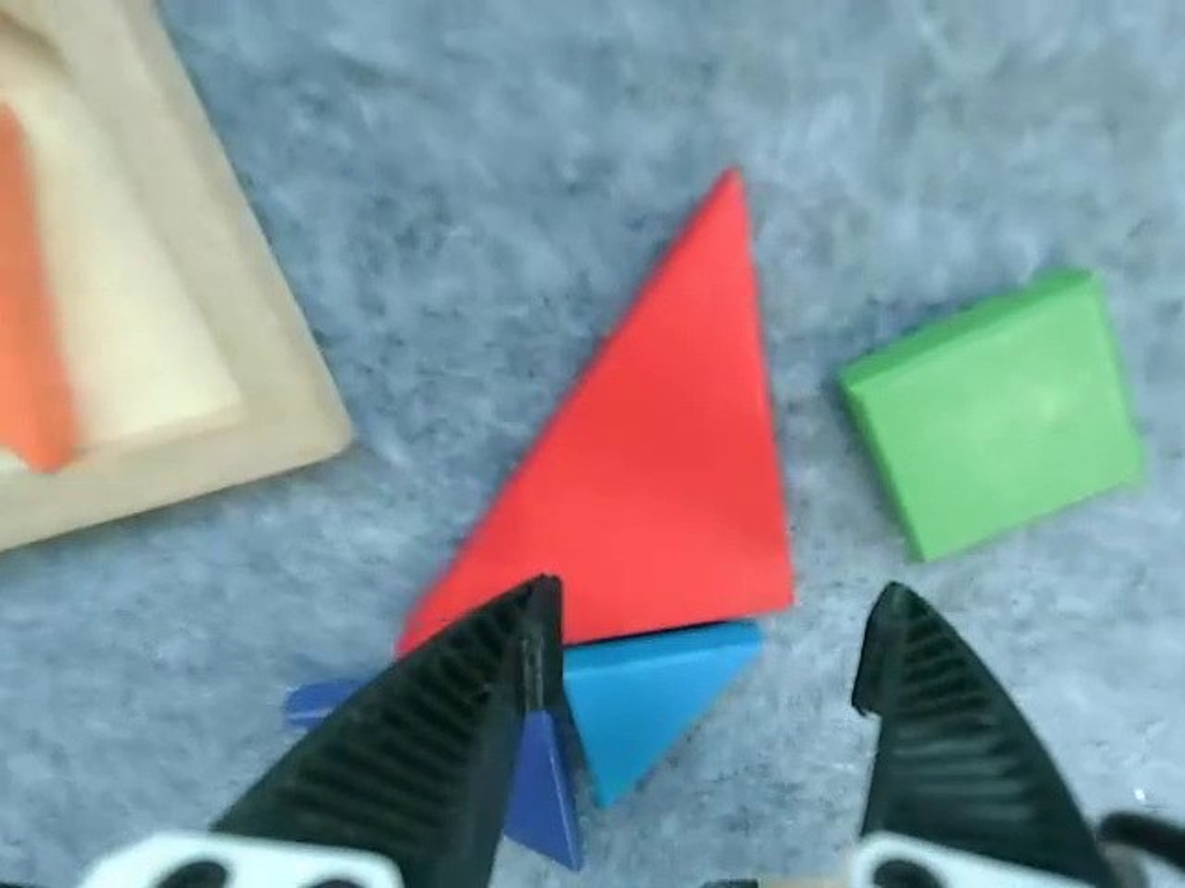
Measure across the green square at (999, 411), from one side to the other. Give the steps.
Physical size: about 3.3 cm
Edge pixels: (959, 312), (1042, 516)
Size in pixels = sqrt((1042 - 959)^2 + (516 - 312)^2) = 220 px
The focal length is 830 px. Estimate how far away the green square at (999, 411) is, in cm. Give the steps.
Depth = focal length * physical size / size in pixels = 830 * 3.3 / 220 = 12.4 cm
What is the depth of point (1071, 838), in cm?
7.7
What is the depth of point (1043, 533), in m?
0.13
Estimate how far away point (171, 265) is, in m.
0.11
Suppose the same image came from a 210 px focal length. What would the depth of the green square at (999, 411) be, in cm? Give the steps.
Depth = focal length * physical size / size in pixels = 210 * 3.3 / 220 = 3.1 cm
